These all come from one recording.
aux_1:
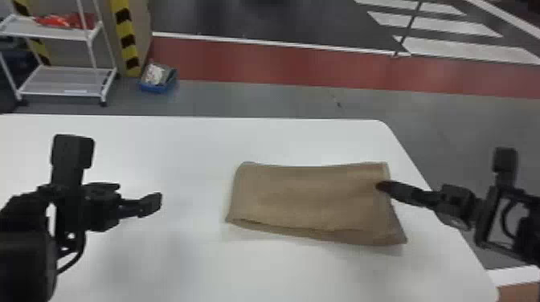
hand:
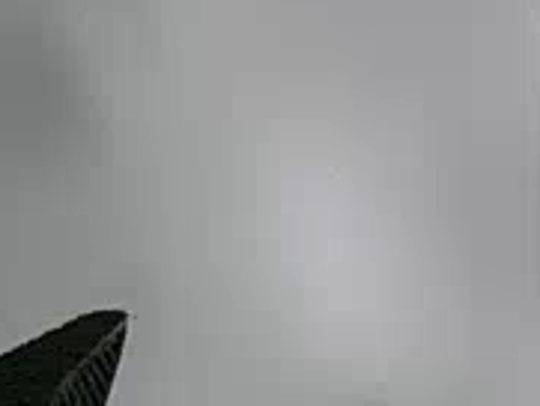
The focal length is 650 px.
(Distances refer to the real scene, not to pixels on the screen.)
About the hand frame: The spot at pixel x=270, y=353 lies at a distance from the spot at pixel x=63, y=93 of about 6.0 inches.
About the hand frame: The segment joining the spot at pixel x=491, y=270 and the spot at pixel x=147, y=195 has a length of 10.0 inches.
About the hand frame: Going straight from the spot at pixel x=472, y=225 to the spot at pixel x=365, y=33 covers 6.1 inches.
